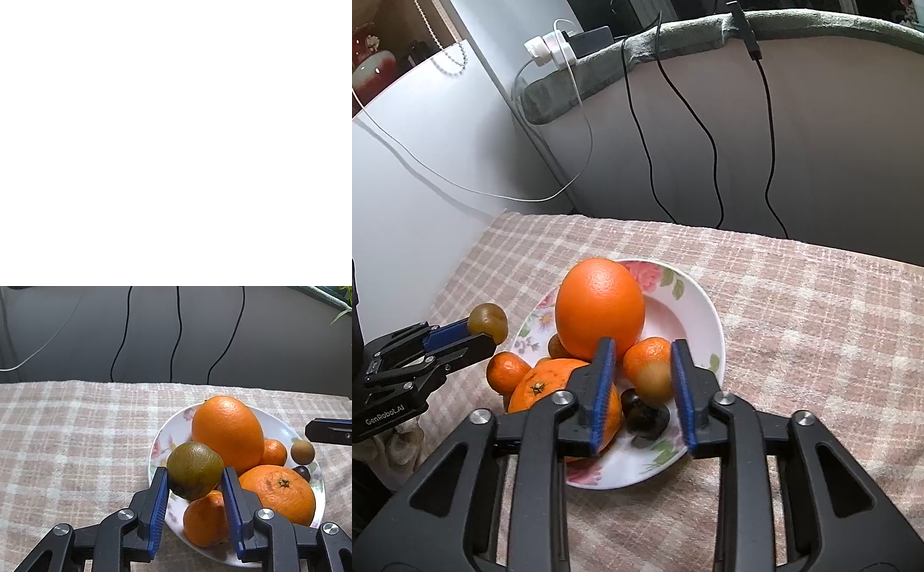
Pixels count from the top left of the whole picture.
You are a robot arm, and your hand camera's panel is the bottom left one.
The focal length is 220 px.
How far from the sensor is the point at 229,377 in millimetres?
472

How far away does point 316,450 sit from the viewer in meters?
0.262

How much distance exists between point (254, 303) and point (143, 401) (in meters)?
0.286

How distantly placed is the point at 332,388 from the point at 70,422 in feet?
2.237

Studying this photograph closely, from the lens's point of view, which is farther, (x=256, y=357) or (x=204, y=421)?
(x=256, y=357)

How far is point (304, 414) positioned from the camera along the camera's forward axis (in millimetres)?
315

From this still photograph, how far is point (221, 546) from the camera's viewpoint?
0.467ft

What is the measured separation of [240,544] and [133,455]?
0.165 metres

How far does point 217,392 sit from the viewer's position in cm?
31.7

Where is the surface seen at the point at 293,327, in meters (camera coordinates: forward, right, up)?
(0.383, 0.251, 0.219)

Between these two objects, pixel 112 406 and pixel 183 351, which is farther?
pixel 183 351

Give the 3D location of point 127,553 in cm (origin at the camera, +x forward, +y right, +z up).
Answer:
(6.9, -1.9, -4.6)

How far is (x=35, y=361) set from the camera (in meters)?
0.388

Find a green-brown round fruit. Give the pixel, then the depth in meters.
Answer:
(195, 461), 0.113 meters

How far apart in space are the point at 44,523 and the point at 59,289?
366mm

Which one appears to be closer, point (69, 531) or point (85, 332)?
point (69, 531)

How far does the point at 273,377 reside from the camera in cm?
48.2

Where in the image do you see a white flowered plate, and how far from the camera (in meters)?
[161,440], 0.198 meters

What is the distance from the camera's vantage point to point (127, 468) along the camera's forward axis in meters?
0.208
